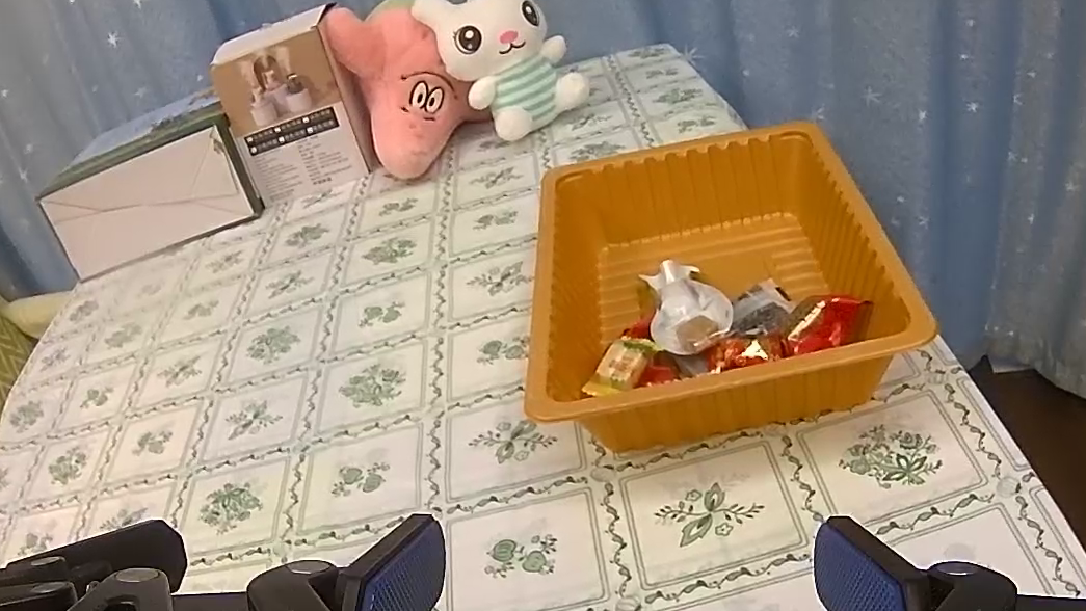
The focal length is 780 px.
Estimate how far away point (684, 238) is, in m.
0.614
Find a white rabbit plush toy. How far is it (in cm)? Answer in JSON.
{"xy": [489, 40], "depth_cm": 75.5}
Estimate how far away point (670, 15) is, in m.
1.002
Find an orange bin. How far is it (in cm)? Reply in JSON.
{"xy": [762, 204], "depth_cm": 60.9}
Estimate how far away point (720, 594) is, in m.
0.370
